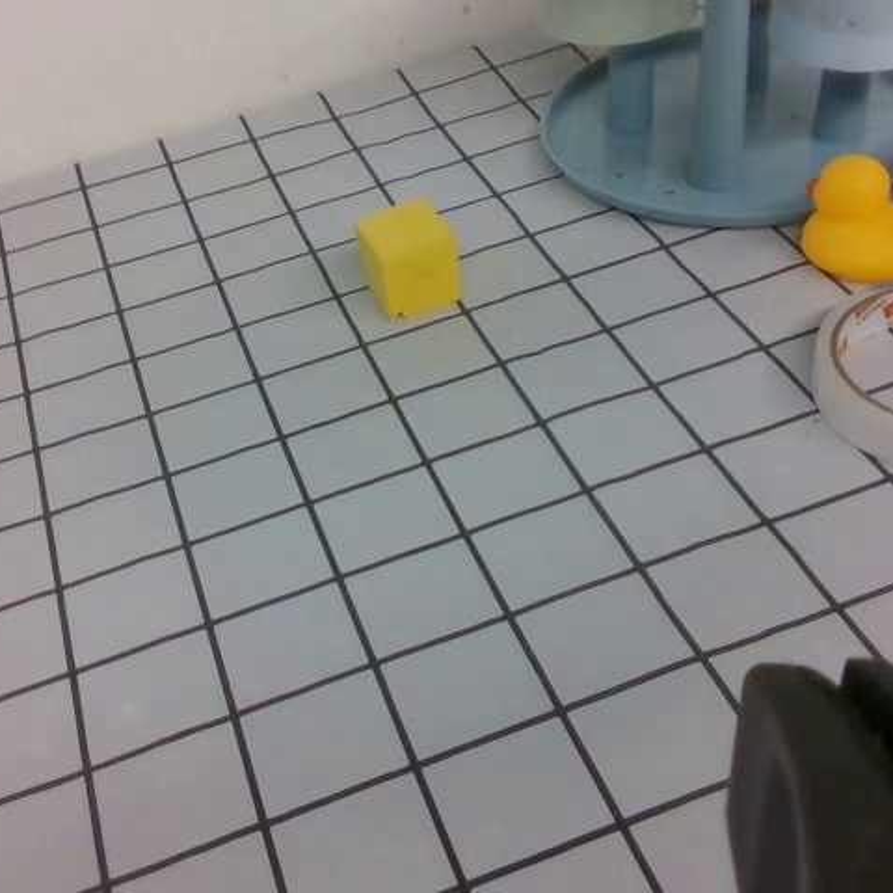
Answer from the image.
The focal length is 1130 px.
If this photo were printed on clear film and viewed from the back, would the yellow block at (408, 242) be on the left or right of the toy duck?
right
If the toy duck were slid straight toward the yellow block at (408, 242), would it move left or right across the image?
left
